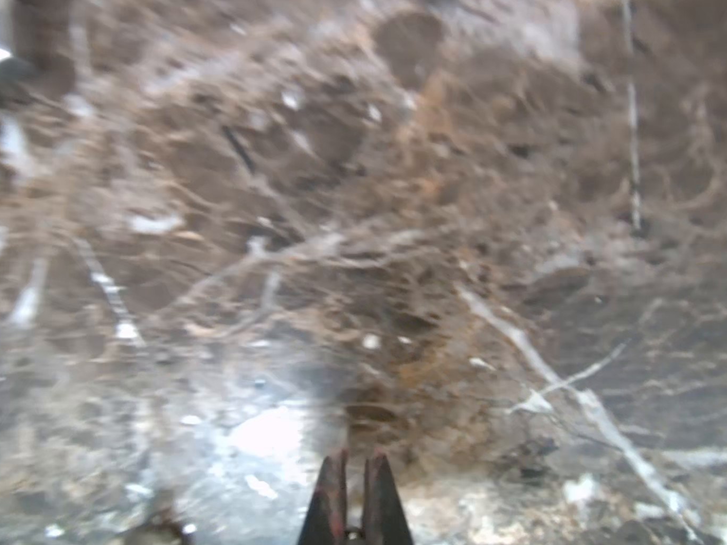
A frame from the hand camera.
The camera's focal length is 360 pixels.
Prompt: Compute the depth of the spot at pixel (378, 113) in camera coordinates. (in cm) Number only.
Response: 8.9

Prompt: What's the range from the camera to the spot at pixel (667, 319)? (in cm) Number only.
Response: 9.0

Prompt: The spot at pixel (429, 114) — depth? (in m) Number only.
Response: 0.088

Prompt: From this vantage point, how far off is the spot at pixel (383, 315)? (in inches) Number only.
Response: 3.8

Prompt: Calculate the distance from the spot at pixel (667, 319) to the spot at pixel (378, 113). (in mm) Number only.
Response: 86

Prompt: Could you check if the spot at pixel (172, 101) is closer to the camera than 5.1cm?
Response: No

